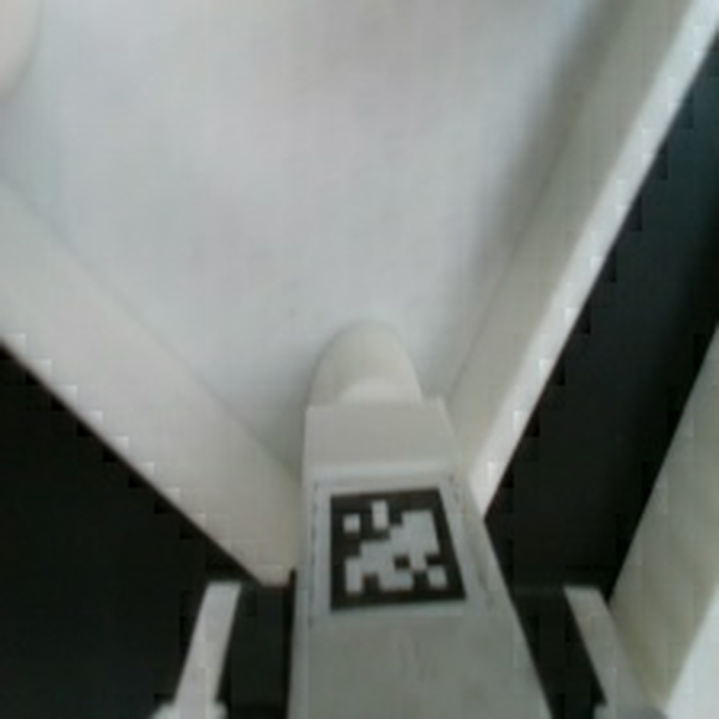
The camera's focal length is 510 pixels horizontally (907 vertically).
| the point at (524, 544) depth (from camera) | 0.163m |
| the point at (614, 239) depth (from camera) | 0.148m |
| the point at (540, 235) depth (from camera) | 0.144m |
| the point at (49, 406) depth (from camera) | 0.142m |
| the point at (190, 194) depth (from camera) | 0.137m |
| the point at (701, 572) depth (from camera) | 0.145m |
